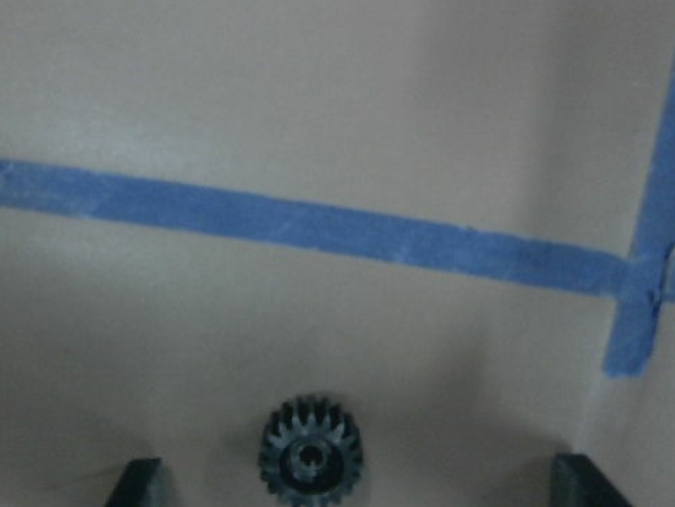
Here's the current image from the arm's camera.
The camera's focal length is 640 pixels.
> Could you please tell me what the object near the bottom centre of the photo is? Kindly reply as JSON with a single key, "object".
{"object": "small dark toothed gear"}
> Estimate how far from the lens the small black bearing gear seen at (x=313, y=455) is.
Somewhere near 14.1 centimetres.
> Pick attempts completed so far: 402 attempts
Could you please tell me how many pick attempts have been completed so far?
402 attempts
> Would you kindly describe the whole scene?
A small dark gear sits on a plain greyish-beige surface, towards the bottom of the view. Strips of blue tape cross the surface, with one running across the picture and meeting another at the right. Two dark tips, likely the gripper's fingers, poke in at the bottom edge.
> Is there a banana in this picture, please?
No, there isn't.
